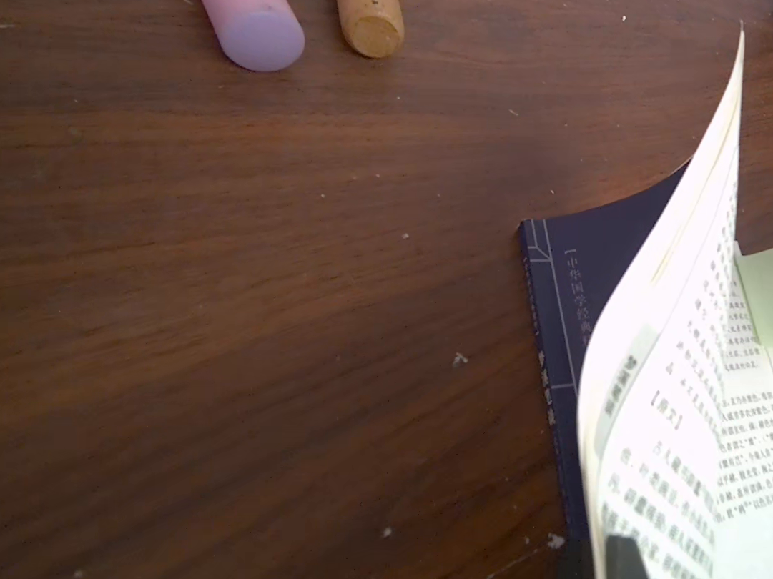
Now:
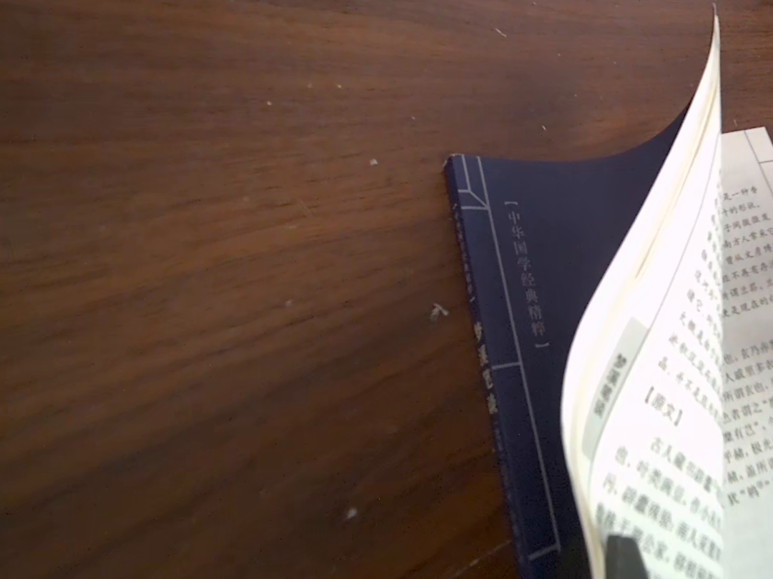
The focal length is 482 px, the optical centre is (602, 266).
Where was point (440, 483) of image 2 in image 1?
[461, 508]
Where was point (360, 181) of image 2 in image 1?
[394, 253]
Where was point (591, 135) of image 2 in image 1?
[595, 194]
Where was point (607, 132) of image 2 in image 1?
[610, 189]
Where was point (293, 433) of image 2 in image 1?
[341, 465]
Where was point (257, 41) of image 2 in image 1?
[313, 146]
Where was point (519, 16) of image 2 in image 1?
[529, 95]
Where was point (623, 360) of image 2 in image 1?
moved
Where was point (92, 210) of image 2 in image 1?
[194, 292]
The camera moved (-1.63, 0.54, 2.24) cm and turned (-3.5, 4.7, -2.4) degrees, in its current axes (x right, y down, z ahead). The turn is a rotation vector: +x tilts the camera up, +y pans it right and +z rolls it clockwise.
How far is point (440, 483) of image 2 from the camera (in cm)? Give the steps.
In image 1: (461, 508)
Lens distortion: small, but non-square pixels can throw off triangulation
Depth by eye ~ 12.7 cm
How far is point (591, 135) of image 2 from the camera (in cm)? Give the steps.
In image 1: (595, 194)
Lens distortion: small, but non-square pixels can throw off triangulation
Depth by eye ~ 20.9 cm
